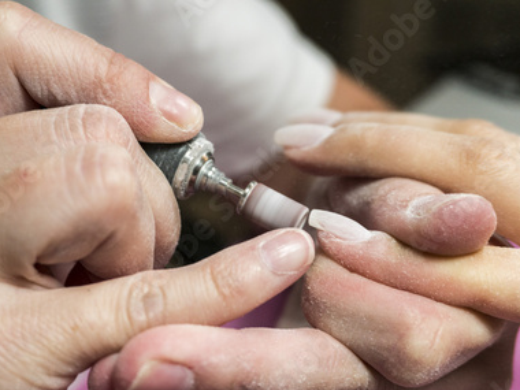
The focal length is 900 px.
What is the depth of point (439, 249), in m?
0.234
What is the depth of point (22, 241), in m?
0.205
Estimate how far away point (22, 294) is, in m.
0.215
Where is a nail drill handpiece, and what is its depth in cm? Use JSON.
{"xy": [211, 179], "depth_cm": 24.0}
